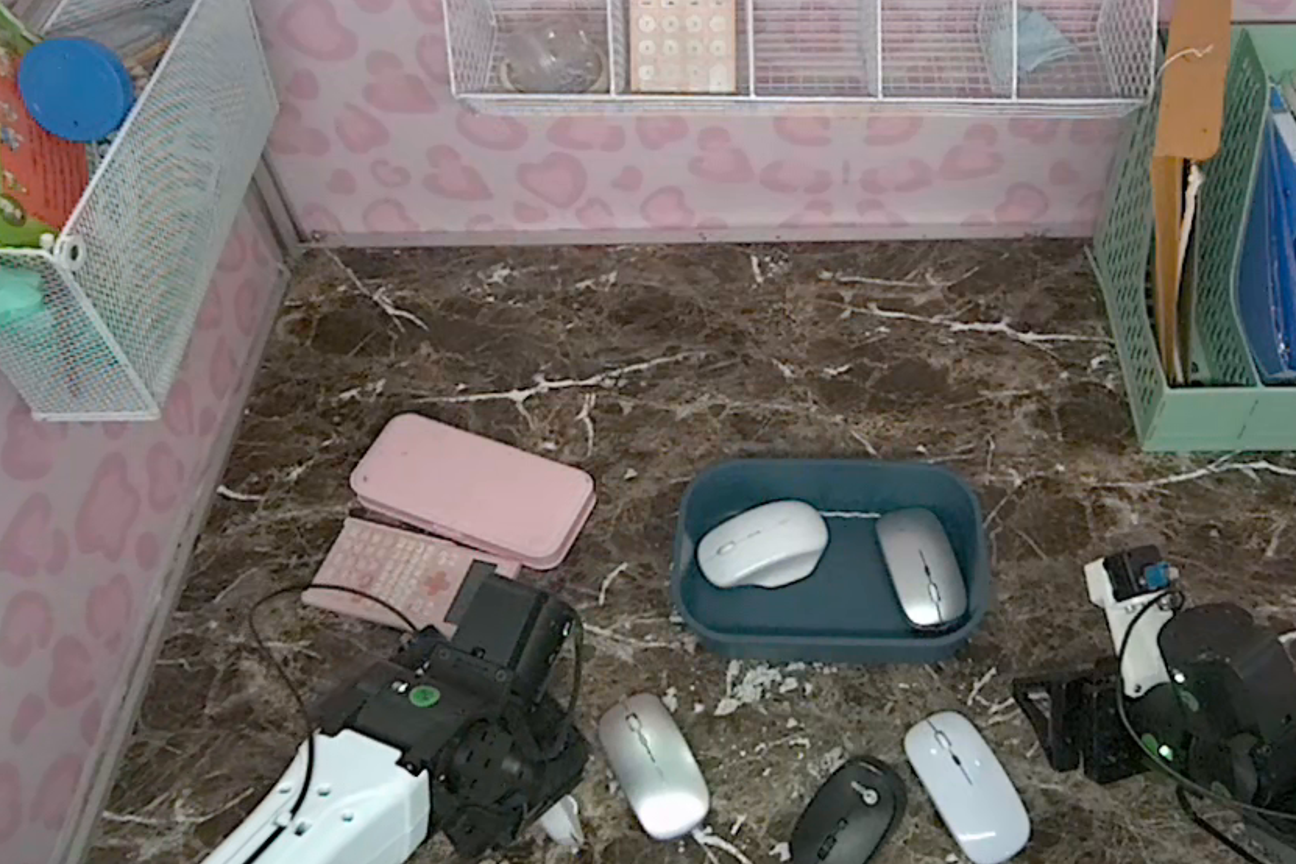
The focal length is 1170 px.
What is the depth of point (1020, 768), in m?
0.877
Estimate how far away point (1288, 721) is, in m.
0.655
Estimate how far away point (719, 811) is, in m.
0.856
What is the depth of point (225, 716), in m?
0.909
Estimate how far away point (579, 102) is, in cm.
96.3
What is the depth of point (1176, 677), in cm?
67.4
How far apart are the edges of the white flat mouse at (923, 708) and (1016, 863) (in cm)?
12.2
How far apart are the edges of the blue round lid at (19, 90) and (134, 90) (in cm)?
7.4
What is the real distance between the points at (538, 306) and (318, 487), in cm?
26.9
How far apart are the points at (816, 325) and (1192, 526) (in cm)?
39.6
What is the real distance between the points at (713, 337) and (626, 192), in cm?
20.0
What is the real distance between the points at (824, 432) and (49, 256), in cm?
62.2
